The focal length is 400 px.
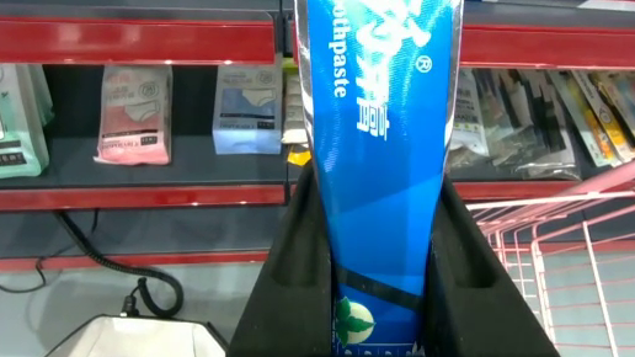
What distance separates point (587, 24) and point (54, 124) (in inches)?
32.03

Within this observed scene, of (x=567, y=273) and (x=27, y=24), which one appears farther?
(x=567, y=273)

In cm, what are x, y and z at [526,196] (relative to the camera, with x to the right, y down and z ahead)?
(40.7, 3.6, 75.7)

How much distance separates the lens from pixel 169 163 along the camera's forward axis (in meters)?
0.728

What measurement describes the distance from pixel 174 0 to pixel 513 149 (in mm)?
597

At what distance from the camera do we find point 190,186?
72.3 cm

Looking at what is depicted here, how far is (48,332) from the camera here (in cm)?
109.6

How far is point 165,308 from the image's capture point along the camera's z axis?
112.2 centimetres

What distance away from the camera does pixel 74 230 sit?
1028 mm

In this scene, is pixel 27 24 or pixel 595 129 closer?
pixel 27 24

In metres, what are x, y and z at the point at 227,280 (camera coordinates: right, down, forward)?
(-0.252, 0.289, 1.146)

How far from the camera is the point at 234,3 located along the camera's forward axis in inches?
13.25

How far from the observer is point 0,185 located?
0.691 metres

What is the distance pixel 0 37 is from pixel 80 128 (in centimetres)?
43.9

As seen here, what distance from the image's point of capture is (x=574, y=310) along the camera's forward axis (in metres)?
1.146

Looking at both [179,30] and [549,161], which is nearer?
[179,30]

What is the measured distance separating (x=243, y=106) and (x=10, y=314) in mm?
930
